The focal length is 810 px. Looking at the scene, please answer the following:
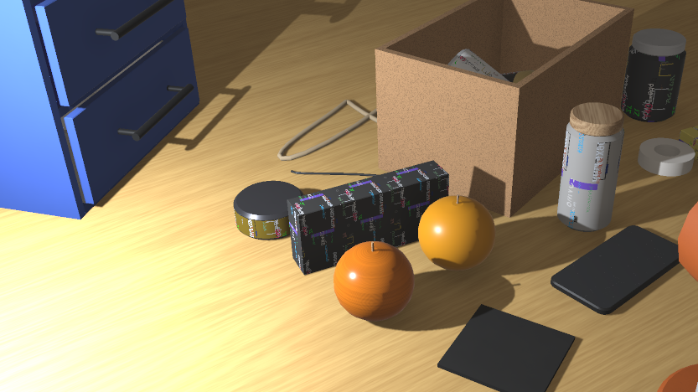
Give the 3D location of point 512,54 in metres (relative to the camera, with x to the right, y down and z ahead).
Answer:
(0.245, -0.212, 1.212)

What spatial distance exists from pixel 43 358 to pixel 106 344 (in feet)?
0.199

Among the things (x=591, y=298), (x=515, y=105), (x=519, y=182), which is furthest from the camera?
(x=519, y=182)

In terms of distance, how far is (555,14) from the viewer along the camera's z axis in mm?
1136

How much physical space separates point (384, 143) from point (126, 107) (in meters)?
0.339

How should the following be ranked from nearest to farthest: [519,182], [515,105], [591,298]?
[591,298] < [515,105] < [519,182]

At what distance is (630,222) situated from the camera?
0.950 m

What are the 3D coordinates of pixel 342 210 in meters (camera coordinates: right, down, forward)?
(-0.007, 0.016, 0.870)

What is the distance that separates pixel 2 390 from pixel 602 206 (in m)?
0.654

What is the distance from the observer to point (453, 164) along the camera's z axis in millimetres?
989

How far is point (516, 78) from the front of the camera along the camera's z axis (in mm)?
1086

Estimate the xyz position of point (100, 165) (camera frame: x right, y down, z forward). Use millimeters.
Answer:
(-312, -38, 1013)

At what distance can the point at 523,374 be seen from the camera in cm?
74.6

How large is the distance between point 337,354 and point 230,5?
1058 mm

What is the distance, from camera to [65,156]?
3.158ft

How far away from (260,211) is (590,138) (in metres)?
0.379

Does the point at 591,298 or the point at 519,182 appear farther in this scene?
the point at 519,182

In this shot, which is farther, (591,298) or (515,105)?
(515,105)

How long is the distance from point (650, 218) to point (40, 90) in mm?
721

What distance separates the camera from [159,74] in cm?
112.4

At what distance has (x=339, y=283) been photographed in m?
0.796

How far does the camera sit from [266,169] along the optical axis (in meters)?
1.091
